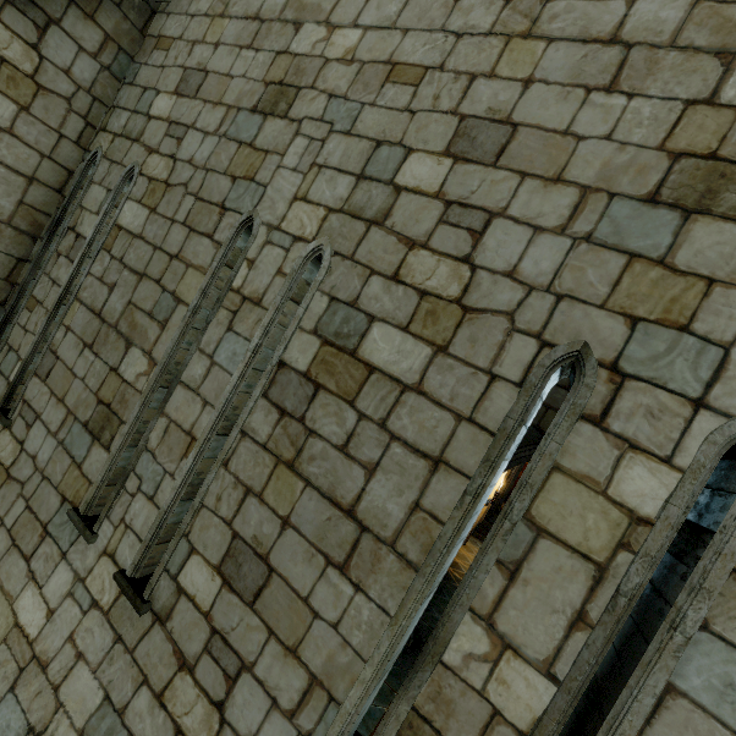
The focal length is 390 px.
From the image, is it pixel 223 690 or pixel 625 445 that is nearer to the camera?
pixel 625 445

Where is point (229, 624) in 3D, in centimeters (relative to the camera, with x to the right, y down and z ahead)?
(-111, 205, 311)

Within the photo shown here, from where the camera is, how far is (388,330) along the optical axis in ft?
10.1

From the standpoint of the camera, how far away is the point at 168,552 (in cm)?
348

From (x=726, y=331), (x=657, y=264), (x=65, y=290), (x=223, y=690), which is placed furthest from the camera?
(x=65, y=290)

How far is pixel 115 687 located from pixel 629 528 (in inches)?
166

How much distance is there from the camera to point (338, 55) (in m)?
3.92

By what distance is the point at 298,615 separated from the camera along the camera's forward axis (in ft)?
9.47

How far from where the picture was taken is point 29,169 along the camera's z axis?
5199 mm

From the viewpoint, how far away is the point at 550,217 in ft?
9.02

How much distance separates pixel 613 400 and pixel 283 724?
3178mm

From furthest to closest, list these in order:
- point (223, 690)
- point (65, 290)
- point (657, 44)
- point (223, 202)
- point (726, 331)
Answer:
point (65, 290), point (223, 202), point (223, 690), point (657, 44), point (726, 331)

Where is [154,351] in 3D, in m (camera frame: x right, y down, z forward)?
(-2.23, -0.17, 4.12)

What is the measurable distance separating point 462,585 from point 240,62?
568 centimetres

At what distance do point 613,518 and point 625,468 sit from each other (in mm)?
298

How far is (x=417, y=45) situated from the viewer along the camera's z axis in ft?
11.6

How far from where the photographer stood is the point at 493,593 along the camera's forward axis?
94.6 inches

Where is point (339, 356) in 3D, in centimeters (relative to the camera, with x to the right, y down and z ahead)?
(-23, -9, 321)

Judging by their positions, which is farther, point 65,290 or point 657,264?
point 65,290

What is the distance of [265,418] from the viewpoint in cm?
338

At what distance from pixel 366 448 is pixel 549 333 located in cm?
152

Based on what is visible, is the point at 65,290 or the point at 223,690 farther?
the point at 65,290

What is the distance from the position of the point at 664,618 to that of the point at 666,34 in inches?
146
